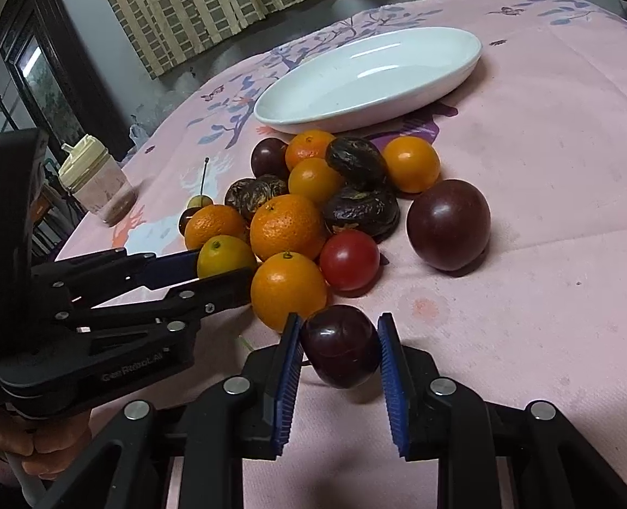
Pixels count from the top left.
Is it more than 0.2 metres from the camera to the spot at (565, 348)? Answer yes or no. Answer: No
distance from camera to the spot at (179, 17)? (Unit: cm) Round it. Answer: 101 centimetres
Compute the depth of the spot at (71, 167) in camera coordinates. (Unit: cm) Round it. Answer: 35 centimetres
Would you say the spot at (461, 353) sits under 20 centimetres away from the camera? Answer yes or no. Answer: Yes
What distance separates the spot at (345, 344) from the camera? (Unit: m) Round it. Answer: 0.10 metres
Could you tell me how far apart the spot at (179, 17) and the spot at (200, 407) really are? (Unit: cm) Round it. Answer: 145 centimetres
